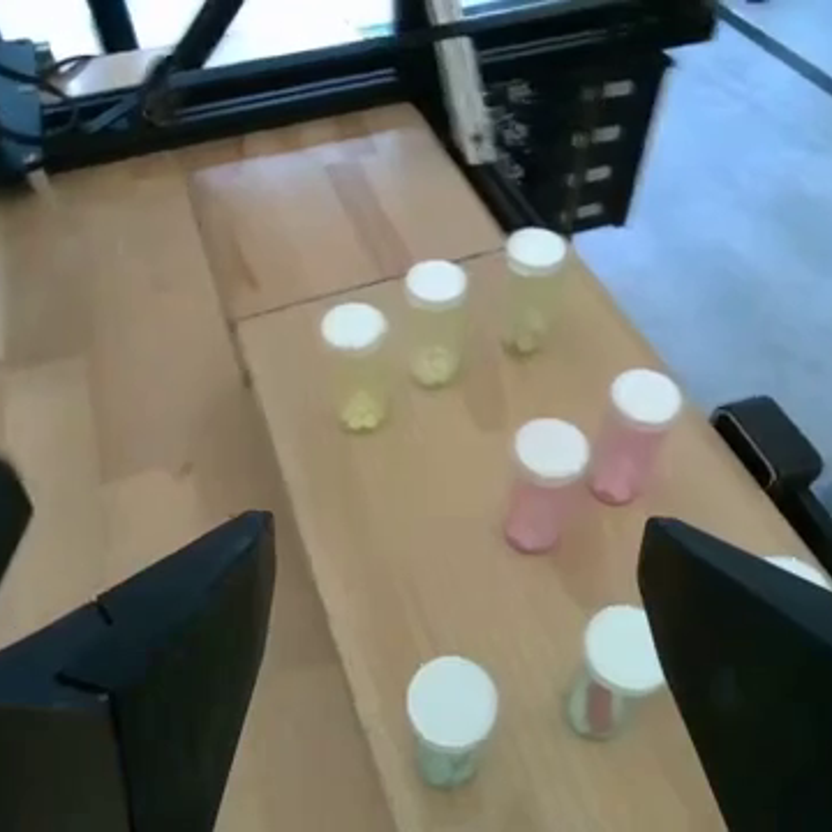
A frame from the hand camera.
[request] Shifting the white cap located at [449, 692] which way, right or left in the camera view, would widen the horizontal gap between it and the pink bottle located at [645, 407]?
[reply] Left
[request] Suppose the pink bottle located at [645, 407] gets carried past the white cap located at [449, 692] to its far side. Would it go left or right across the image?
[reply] Left
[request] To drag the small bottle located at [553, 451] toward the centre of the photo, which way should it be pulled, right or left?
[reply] Left
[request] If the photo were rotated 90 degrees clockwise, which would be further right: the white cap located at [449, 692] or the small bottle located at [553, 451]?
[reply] The small bottle
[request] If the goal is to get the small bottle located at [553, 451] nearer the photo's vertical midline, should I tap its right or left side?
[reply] Right
